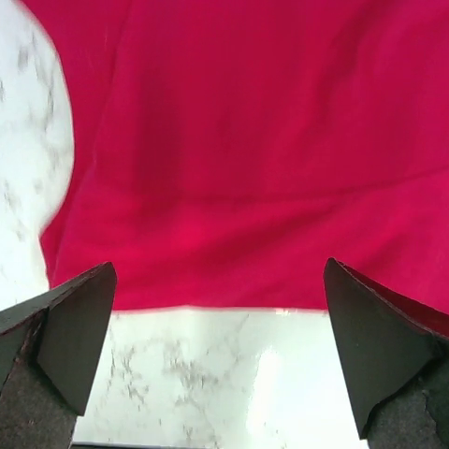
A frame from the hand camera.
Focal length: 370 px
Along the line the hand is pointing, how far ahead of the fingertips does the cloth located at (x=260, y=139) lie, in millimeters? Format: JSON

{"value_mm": 88}

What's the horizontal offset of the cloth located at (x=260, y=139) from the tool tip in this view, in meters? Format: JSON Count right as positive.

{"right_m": 0.024}

